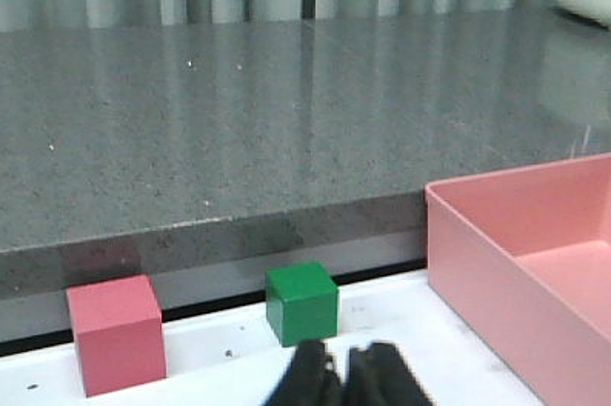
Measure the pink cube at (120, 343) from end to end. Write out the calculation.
True span: about 8.0 cm
Edges: (108, 281), (129, 385)
Span in pixels = sqrt((129 - 108)^2 + (385 - 281)^2) = 106 px
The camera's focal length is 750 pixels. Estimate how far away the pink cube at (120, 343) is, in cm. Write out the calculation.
Depth = focal length * true span / span in pixels = 750 * 8.0 / 106 = 56.6 cm
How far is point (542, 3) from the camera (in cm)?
140.5
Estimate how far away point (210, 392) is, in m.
0.569
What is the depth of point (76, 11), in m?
1.082
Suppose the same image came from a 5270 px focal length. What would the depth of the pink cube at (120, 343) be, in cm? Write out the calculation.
Depth = focal length * true span / span in pixels = 5270 * 8.0 / 106 = 397.7 cm
